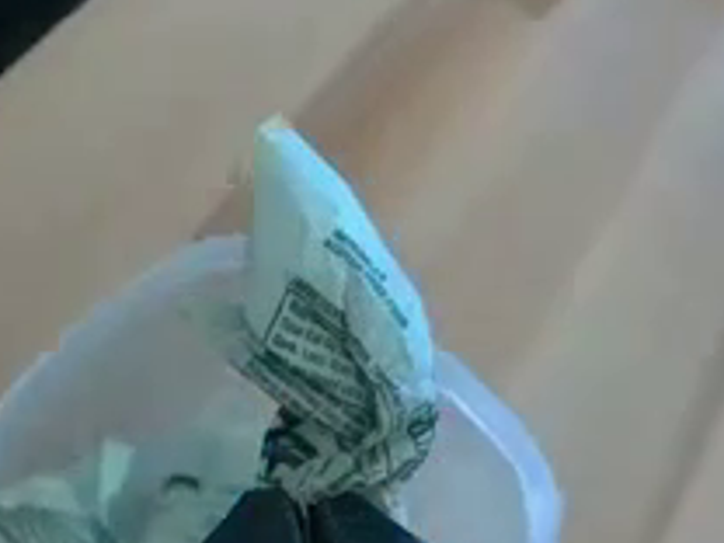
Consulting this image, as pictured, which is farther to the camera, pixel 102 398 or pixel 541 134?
pixel 541 134

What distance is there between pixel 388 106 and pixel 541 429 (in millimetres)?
95

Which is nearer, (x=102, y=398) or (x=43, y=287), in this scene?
(x=102, y=398)

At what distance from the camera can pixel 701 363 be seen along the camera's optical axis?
283mm

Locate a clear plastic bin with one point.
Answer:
[26, 496]

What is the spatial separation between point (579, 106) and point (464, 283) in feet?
0.235

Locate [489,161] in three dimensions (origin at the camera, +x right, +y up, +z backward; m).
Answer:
(0.031, 0.027, -0.301)

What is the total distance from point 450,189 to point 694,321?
0.068 meters

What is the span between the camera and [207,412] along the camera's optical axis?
0.615 ft

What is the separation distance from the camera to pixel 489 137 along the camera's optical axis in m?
0.305

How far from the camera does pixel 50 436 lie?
178mm

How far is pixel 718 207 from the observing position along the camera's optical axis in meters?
0.313

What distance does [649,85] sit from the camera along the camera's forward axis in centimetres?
33.1

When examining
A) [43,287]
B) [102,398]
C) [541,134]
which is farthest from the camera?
[541,134]

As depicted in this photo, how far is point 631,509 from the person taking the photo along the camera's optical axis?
25.6cm

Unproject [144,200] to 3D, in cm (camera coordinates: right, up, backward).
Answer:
(-5.2, 1.7, -26.7)

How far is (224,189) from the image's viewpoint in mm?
274
